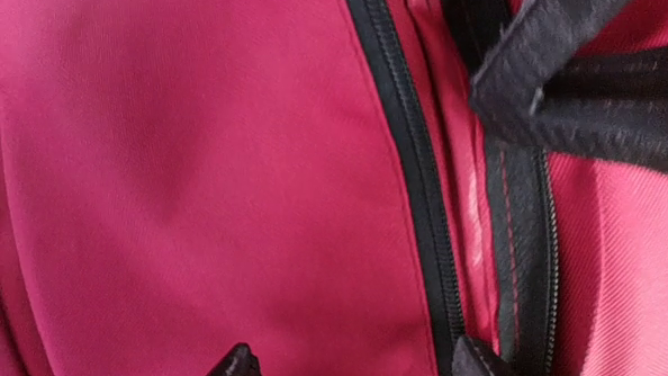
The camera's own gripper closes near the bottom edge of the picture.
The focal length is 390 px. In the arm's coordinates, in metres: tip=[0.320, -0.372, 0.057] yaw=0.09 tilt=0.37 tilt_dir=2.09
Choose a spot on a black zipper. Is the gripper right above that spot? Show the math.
Black zipper: pixel (394, 109)
Where the gripper would land: (364, 340)
Offset right in the image ~ 0.009 m
Offset up in the image ~ 0.065 m
Image right, in the arm's axes = (cos(yaw), sin(yaw)) = (cos(0.09), sin(0.09)) = (0.996, 0.090)
Image up, in the arm's axes = (-sin(yaw), cos(yaw)) = (-0.090, 0.996)
Move = offset right * image right + offset up * image up = 0.009 * (0.996, 0.090) + 0.065 * (-0.090, 0.996) = (0.003, 0.066) m
Target = tip + move = (0.320, -0.372) + (0.003, 0.066) = (0.323, -0.306) m
Length of the move = sqrt(0.003**2 + 0.066**2) = 0.066 m
Lined up (within 0.02 m)? 0.066 >= 0.02, so no
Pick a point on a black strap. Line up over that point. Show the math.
Black strap: pixel (607, 64)
Where the gripper would land: (364, 340)
Offset right in the image ~ 0.056 m
Offset up in the image ~ 0.074 m
Image right, in the arm's axes = (cos(yaw), sin(yaw)) = (cos(0.09), sin(0.09)) = (0.996, 0.090)
Image up, in the arm's axes = (-sin(yaw), cos(yaw)) = (-0.090, 0.996)
Move = offset right * image right + offset up * image up = 0.056 * (0.996, 0.090) + 0.074 * (-0.090, 0.996) = (0.049, 0.079) m
Target = tip + move = (0.320, -0.372) + (0.049, 0.079) = (0.369, -0.293) m
Length of the move = sqrt(0.049**2 + 0.079**2) = 0.093 m
Lined up before the move (within 0.02 m)? 0.093 >= 0.02, so no
